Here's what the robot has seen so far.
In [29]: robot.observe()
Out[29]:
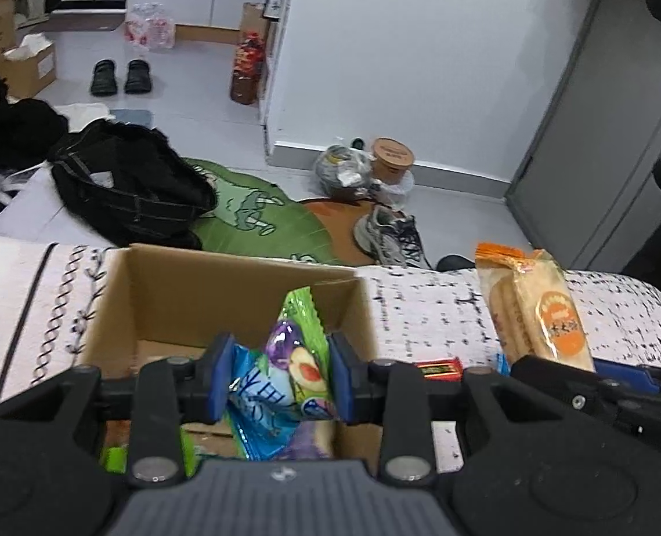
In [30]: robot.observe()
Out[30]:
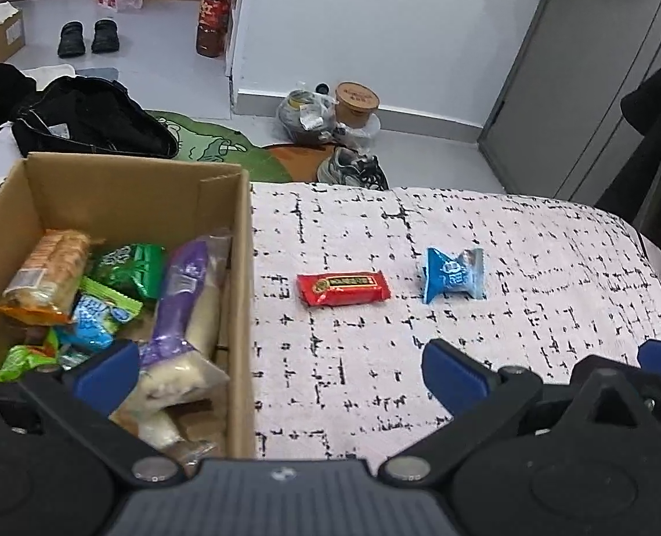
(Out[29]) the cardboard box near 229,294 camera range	0.27m
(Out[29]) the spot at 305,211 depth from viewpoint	1.21m
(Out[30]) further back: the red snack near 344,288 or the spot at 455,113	the spot at 455,113
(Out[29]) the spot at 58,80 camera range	1.47m
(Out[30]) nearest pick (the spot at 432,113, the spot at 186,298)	the spot at 186,298
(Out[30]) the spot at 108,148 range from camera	0.85m
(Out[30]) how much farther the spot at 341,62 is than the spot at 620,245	0.80m
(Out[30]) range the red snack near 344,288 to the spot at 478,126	1.42m
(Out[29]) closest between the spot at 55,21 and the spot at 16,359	the spot at 16,359
